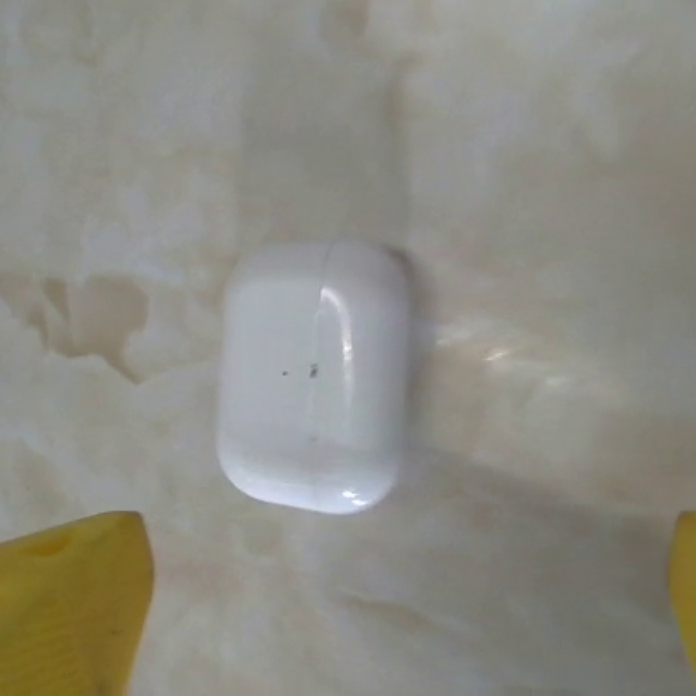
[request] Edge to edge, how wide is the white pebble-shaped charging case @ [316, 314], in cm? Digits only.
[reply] 4.2
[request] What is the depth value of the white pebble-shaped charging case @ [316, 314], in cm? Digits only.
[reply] 14.2
